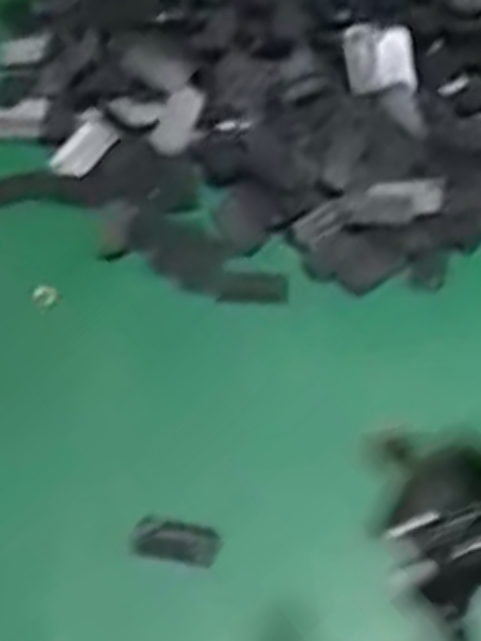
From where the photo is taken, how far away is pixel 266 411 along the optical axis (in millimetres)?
713

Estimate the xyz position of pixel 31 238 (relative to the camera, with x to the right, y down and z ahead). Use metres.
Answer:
(-0.145, -0.056, 0.806)

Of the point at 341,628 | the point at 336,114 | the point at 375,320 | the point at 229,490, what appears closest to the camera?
the point at 341,628

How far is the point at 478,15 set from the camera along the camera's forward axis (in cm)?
86.0

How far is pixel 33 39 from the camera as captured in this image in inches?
37.48

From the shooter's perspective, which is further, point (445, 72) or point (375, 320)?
point (445, 72)

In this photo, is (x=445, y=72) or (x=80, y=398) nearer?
(x=80, y=398)

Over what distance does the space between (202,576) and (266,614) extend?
4.2 cm

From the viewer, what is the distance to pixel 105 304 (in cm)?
76.6

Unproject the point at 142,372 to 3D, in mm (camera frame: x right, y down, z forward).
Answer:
(-62, 33, 729)

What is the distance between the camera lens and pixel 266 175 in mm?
818

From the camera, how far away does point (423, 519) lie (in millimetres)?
409

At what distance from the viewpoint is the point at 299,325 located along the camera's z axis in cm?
75.6

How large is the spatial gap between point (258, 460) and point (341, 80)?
1.052ft

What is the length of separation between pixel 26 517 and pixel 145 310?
0.168 metres

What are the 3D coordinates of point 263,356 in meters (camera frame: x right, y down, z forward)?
(0.015, 0.023, 0.740)

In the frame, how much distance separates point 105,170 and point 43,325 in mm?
146

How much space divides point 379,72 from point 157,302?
0.809 ft

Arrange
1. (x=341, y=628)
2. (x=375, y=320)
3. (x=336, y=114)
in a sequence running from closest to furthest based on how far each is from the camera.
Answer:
1. (x=341, y=628)
2. (x=375, y=320)
3. (x=336, y=114)

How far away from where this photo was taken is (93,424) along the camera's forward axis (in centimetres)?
70.5

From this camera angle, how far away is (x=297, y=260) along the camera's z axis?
787 mm

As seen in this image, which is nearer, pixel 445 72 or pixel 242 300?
pixel 242 300

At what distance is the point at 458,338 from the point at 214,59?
295 millimetres
